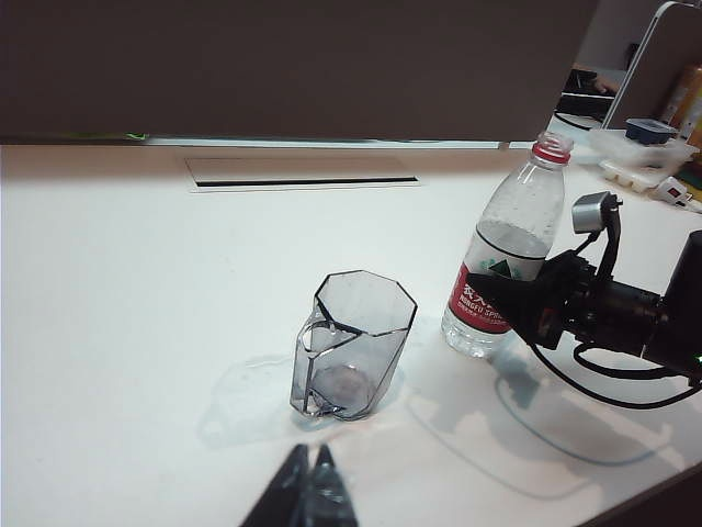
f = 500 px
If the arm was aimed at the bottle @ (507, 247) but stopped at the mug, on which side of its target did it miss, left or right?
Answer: Left.
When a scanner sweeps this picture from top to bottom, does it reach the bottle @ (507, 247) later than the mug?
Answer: No.
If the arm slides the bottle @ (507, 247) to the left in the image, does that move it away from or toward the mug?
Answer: Toward.
